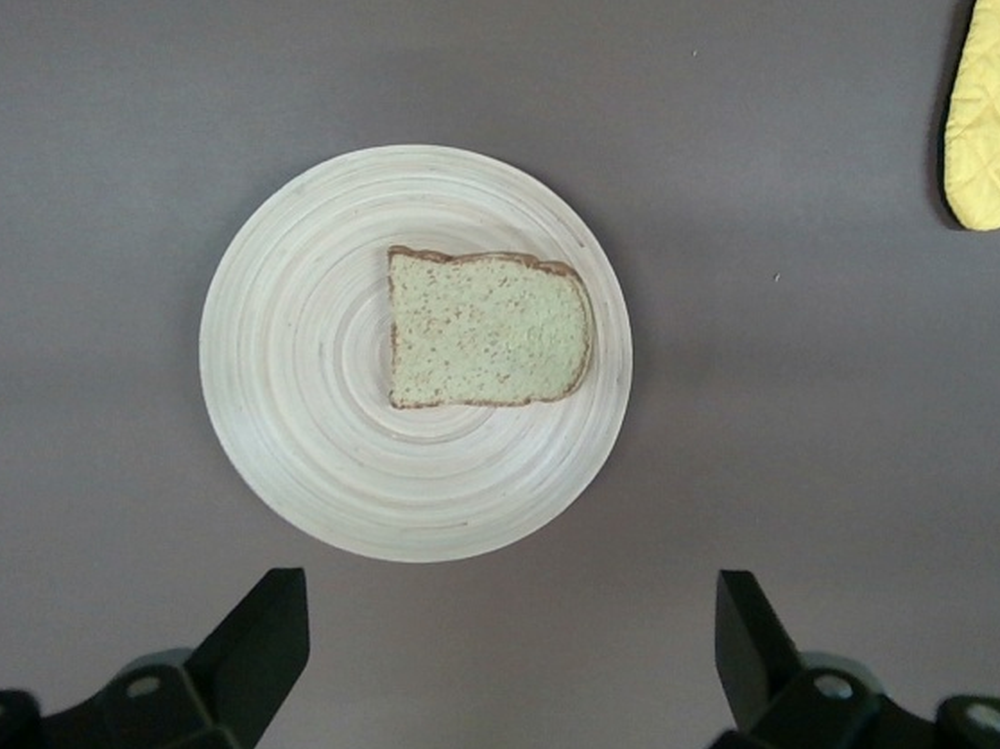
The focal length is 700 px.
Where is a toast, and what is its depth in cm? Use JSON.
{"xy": [488, 328], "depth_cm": 49.4}
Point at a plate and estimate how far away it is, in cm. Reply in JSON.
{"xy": [301, 361], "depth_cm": 50.2}
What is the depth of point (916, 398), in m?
0.582
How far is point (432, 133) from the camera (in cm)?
50.0
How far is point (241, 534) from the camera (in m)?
0.541
